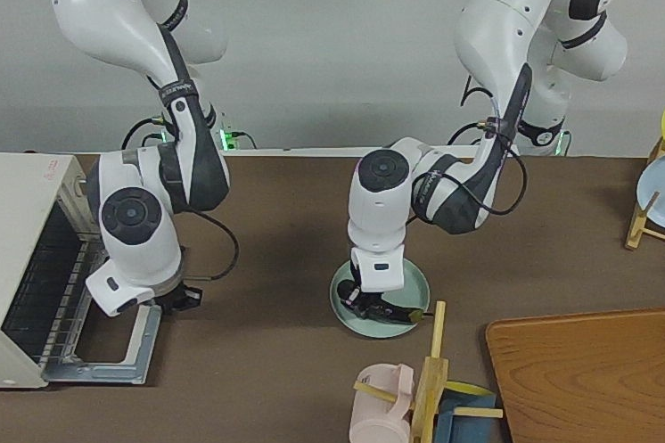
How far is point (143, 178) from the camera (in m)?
0.712
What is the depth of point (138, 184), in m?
0.684
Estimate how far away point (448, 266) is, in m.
1.074
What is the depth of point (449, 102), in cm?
189.7
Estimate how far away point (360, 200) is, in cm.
73.7
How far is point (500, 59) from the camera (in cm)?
75.6
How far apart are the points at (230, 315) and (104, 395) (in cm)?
24.2
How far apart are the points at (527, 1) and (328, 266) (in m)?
0.567
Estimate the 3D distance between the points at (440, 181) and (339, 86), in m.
1.180
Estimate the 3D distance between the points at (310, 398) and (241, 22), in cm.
121.1
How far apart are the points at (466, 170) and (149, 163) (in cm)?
42.8
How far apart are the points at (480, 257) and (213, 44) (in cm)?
68.4
